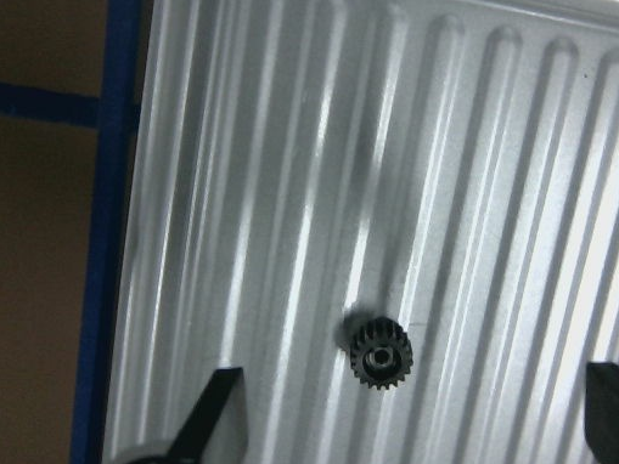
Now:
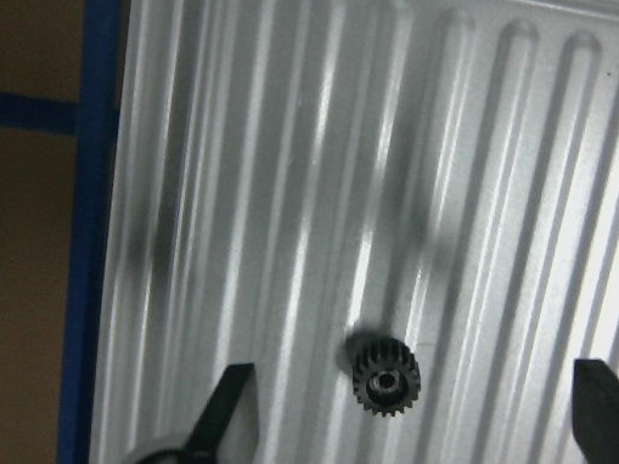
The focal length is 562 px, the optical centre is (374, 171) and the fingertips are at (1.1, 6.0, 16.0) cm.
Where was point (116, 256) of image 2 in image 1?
[134, 241]
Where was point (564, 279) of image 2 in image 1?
[545, 264]
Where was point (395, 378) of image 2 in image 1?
[389, 354]
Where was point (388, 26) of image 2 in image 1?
[386, 30]
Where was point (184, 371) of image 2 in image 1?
[194, 347]
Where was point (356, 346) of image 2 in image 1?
[354, 325]
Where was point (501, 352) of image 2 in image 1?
[487, 332]
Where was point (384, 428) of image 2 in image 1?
[379, 401]
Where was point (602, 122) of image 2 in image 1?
[579, 119]
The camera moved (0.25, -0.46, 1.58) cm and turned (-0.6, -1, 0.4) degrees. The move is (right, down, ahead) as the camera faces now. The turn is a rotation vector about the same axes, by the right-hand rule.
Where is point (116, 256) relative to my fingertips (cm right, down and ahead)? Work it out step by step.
Same point in image 1: (134, 241)
Lens distortion: small
With the camera's turn undone = (134, 241) rotated by (0.6, 1, -0.4) degrees = (146, 236)
Shift in x = 146 - 116 = 30 px
Pixels from centre = 146 - 374 = -228 px
Depth = (focal length * move right - pixels from centre * move ahead) / shift = (562 * 0.25 - (-228) * 1.58) / 30 = (140.5 - (-360.24)) / 30 = 500.74 / 30 = 16.7 cm
Right of the camera = (x - centre x) * depth / focal length = (116 - 374) * 16.7 / 562 = -7.7 cm
Down from the camera = (y - centre y) * depth / focal length = (256 - 171) * 16.7 / 562 = 2.5 cm
From the fingertips = (right, down, depth) - fingertips = (-7.7, 2.5, 16.7) - (1.1, 6.0, 16.0) = (-8.8, -3.5, 0.7) cm
Between the fingers? no
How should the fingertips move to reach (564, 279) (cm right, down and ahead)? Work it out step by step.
Same point in image 1: (545, 264)
Lens distortion: small
With the camera's turn undone = (545, 264) rotated by (0.6, 1, -0.4) degrees = (556, 257)
Shift in y = 257 - 279 = -22 px
Pixels from centre = 257 - 171 = 86 px
Depth = (focal length * move down - pixels from centre * move ahead) / shift = (562 * (-0.46) - 86 * 1.58) / (-22) = (-258.52 - 135.88) / (-22) = -394.4 / (-22) = 17.9 cm
Right of the camera = (x - centre x) * depth / focal length = (564 - 374) * 17.9 / 562 = 6.1 cm
Down from the camera = (y - centre y) * depth / focal length = (279 - 171) * 17.9 / 562 = 3.4 cm
From the fingertips = (right, down, depth) - fingertips = (6.1, 3.4, 17.9) - (1.1, 6.0, 16.0) = (5.0, -2.6, 1.9) cm
Between the fingers? no
